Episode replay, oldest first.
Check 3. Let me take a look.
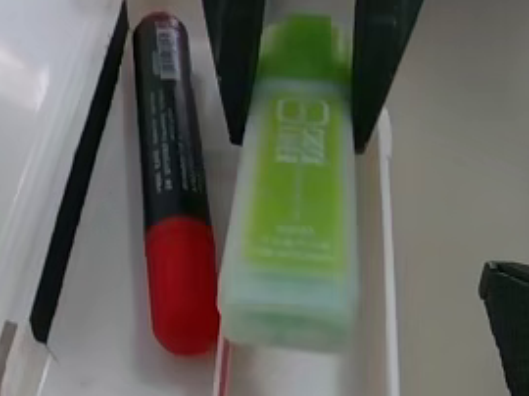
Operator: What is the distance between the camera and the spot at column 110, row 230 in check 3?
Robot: 22.6 cm.
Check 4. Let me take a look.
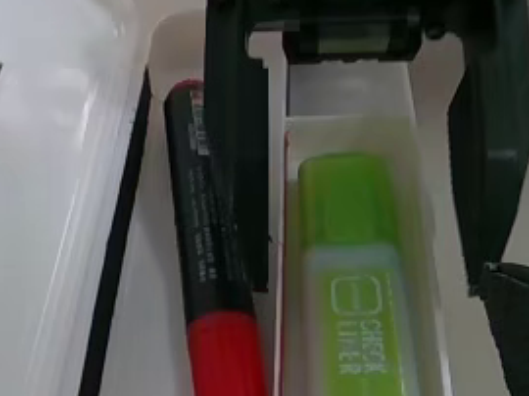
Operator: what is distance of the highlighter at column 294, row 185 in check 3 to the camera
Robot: 16.9 cm.
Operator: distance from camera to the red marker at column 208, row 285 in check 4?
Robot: 19.8 cm.
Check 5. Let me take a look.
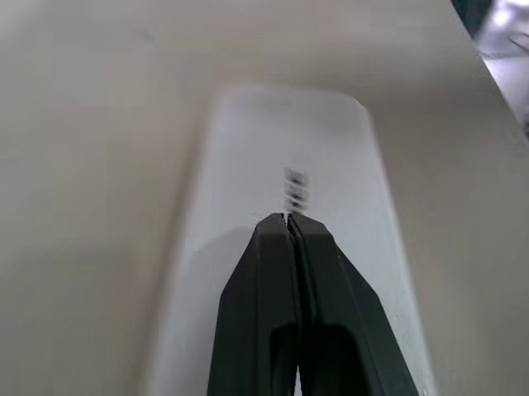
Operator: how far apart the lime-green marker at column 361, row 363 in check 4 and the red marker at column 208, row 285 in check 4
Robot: 4.4 cm.
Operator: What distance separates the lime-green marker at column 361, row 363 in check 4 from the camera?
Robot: 18.0 cm.
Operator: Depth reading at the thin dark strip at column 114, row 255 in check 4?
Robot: 21.8 cm.
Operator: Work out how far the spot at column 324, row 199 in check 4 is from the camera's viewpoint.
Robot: 20.9 cm.
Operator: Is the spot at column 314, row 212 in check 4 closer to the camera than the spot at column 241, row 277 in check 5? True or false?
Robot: False.
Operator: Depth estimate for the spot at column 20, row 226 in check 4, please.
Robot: 18.5 cm.
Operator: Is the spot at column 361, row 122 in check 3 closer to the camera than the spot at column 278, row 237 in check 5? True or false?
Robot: False.
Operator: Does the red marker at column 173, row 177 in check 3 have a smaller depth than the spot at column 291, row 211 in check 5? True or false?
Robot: False.
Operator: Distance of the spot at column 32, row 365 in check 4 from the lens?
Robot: 17.3 cm.
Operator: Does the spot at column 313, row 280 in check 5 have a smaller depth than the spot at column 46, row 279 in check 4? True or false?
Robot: True.
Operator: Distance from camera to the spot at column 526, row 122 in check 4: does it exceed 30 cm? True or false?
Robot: False.
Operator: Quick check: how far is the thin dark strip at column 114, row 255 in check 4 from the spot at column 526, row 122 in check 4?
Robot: 11.3 cm.
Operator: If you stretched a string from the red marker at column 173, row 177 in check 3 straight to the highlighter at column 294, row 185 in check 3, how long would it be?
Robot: 5.4 cm.
